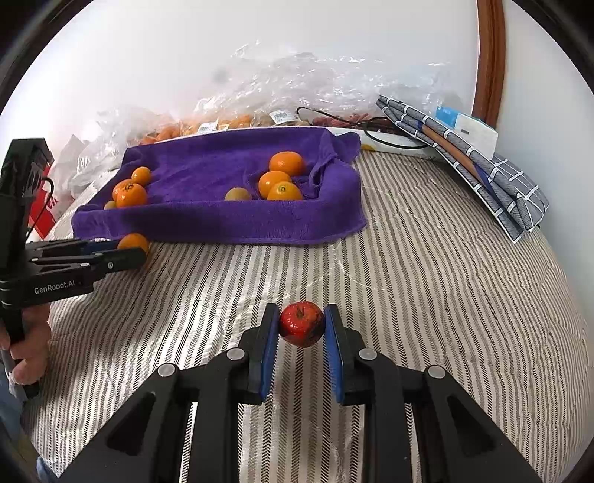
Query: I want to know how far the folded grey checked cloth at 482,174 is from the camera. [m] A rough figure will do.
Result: Approx. 0.20 m.
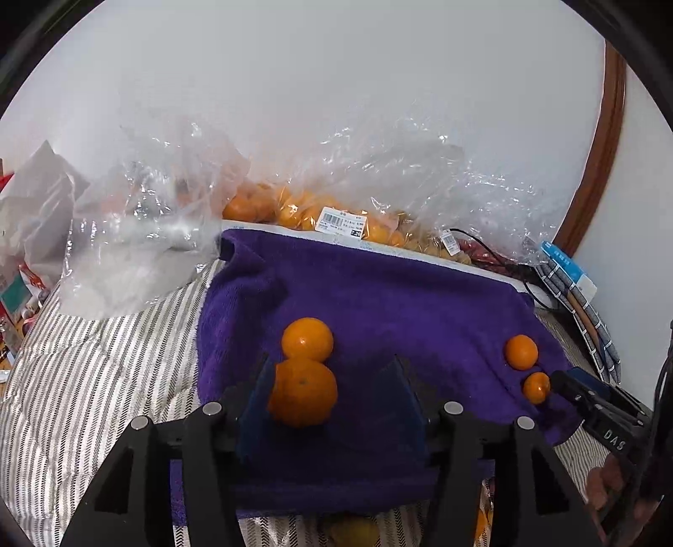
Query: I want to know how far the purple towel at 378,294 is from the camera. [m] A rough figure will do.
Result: Approx. 0.25 m.
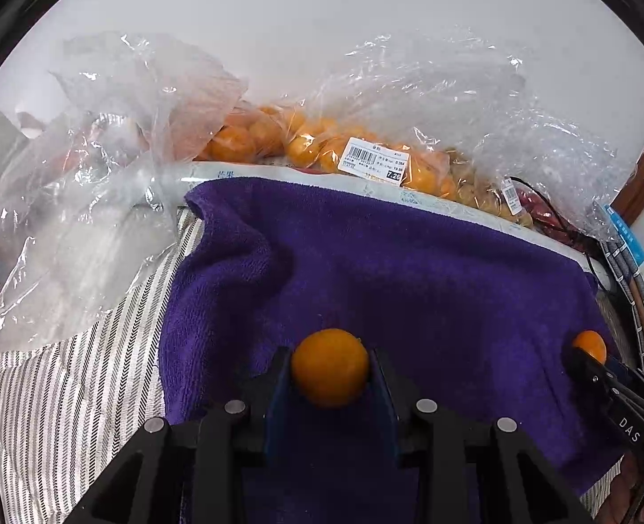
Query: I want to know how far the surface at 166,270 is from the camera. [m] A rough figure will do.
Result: Approx. 0.16 m.
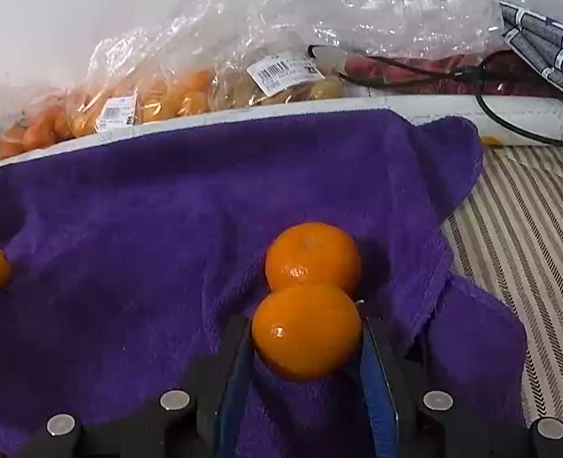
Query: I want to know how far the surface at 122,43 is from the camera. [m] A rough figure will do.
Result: Approx. 0.34 m.
